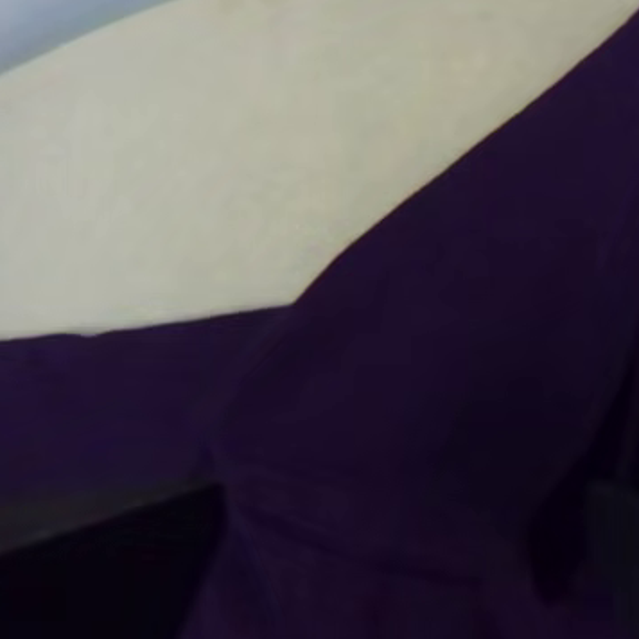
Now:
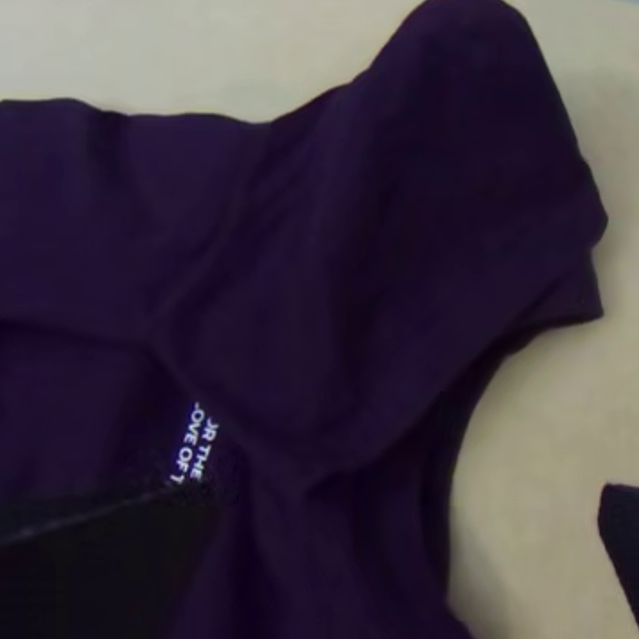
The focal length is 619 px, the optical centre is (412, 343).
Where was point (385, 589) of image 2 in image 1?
out of view
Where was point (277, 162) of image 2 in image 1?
[282, 489]
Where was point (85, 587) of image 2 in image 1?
on the gripper
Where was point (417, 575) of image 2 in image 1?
out of view
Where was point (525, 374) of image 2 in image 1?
out of view
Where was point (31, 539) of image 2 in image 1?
on the gripper
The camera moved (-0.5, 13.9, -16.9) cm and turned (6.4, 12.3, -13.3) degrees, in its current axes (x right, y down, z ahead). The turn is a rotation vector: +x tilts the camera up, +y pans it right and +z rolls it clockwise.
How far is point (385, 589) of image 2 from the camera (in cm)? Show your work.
Match in image 1: out of view, so can't triangulate
Depth ≈ 23.4 cm
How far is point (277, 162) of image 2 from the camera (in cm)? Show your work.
Match in image 1: (282, 489)
Lens distortion: too large to triangulate
Depth ≈ 31.2 cm
